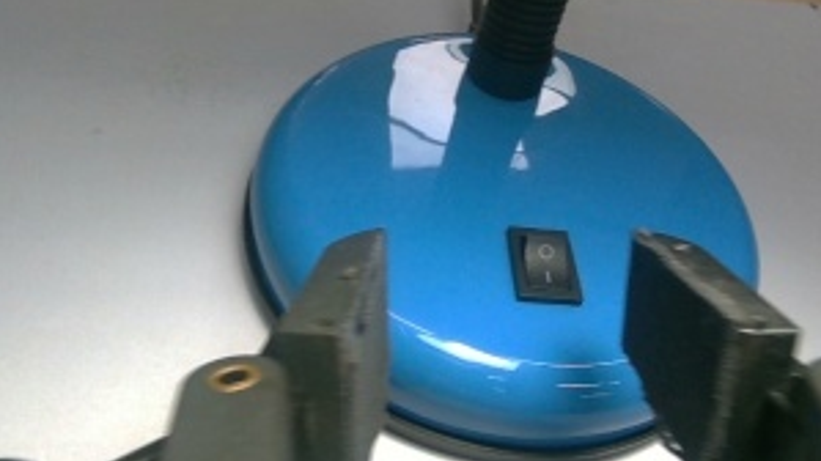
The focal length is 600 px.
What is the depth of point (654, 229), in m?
0.155
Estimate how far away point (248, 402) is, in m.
0.065
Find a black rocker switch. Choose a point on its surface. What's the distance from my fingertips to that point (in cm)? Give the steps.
Where the fingertips would meet: pixel (500, 279), depth: about 11.2 cm
Black rocker switch: pixel (545, 267), depth: about 13.8 cm
Ahead = object depth - fingertip depth = 13.8 - 11.2 = 2.6 cm
Right of the fingertips: about 1.3 cm
Down from the fingertips: about -0.2 cm
Straight-line distance = sqrt(ahead^2 + right^2 + down^2) = sqrt(2.6^2 + 1.3^2 + (-0.2)^2) = 2.9 cm
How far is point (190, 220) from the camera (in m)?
0.161
